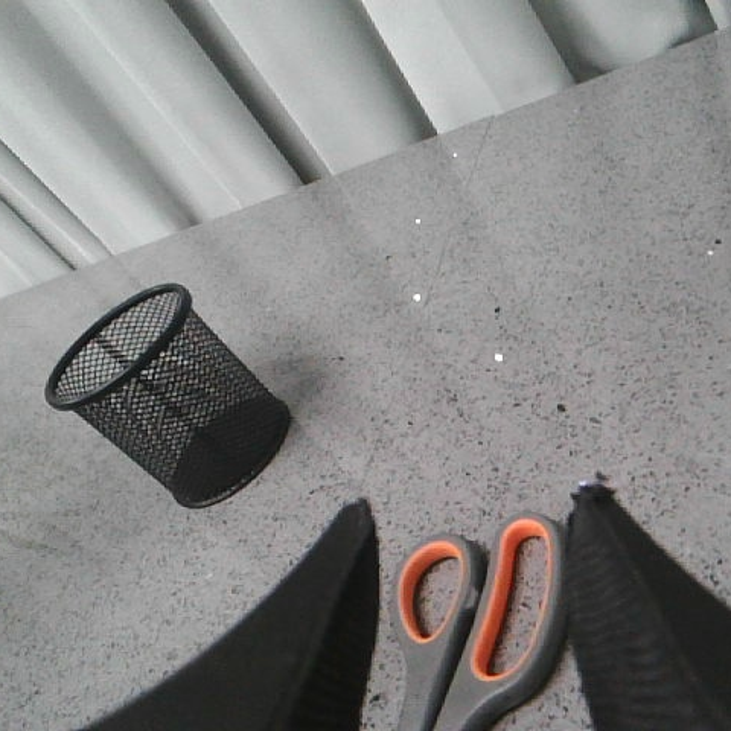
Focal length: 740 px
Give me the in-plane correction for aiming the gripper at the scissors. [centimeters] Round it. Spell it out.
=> one centimetre to the left, fourteen centimetres down
